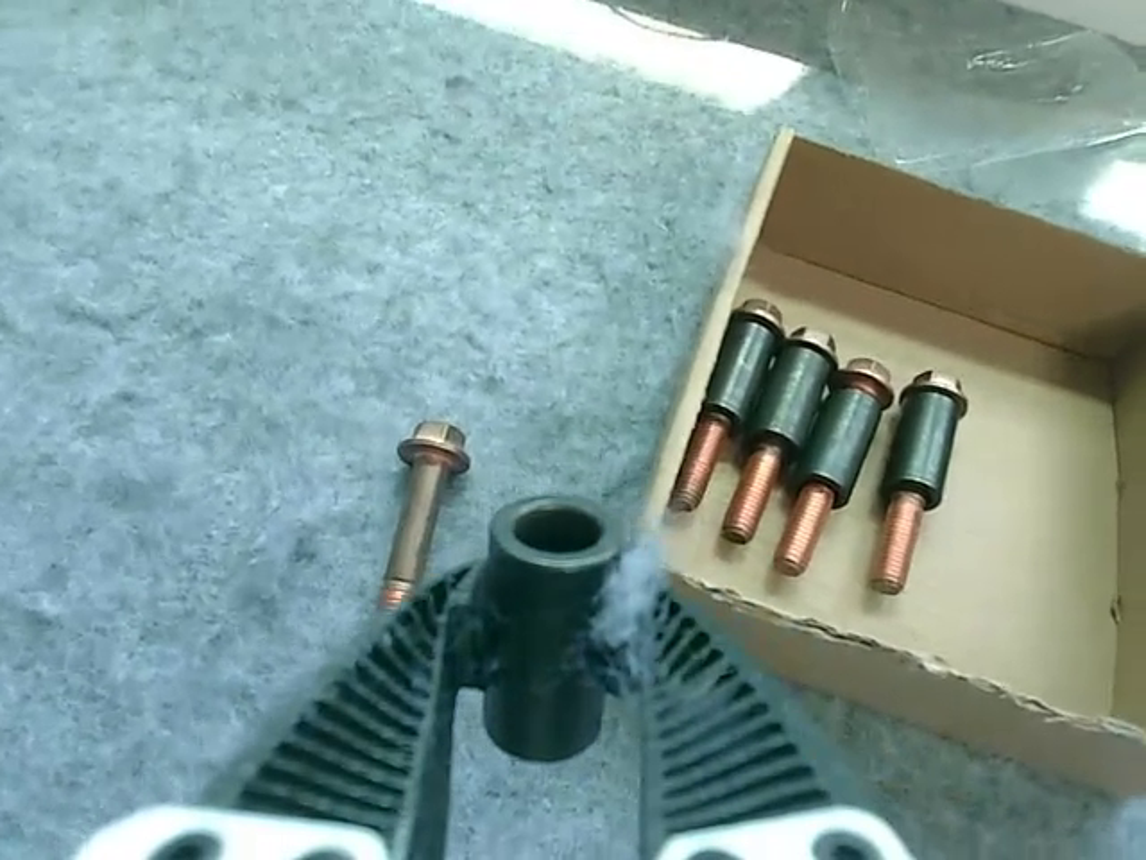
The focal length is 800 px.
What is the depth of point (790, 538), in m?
0.229
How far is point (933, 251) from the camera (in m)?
0.274
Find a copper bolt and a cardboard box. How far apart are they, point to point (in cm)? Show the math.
Copper bolt: pixel (817, 497), depth ≈ 23.5 cm
Cardboard box: pixel (1009, 649), depth ≈ 23.3 cm
Offset across the image ≈ 7.0 cm
Depth offset = 23.5 - 23.3 = 0.2 cm
Straight-line distance = √(offset across the image² + depth offset²) = √(7.0² + 0.2²) = 7.0 cm
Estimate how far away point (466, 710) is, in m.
0.206
